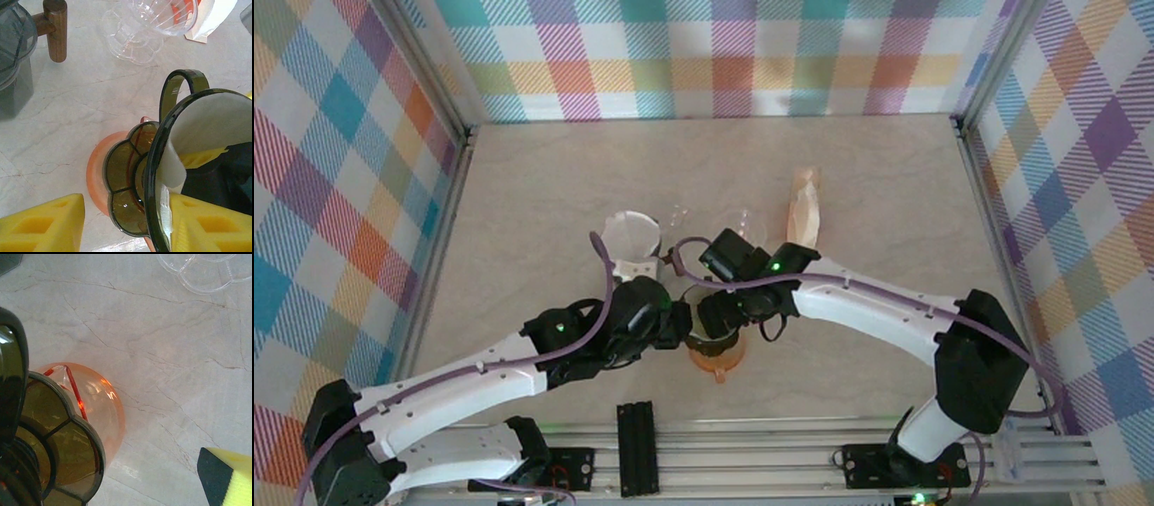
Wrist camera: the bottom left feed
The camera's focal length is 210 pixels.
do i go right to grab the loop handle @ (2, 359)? no
